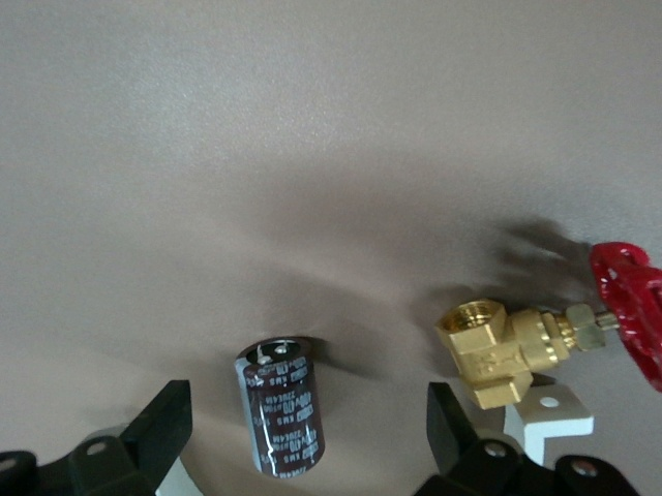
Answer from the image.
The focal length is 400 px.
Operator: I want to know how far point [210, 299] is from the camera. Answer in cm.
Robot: I'd estimate 16.9 cm.
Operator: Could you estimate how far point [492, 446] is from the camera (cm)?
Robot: It's about 10.5 cm away.
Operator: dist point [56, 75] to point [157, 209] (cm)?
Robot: Close to 6.2 cm.
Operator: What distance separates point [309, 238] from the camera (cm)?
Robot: It's about 16.2 cm away.
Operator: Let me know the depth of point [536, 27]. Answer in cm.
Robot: Close to 14.1 cm.
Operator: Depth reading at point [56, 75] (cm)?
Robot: About 15.3 cm.
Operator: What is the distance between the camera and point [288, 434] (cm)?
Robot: It's 15.0 cm away.
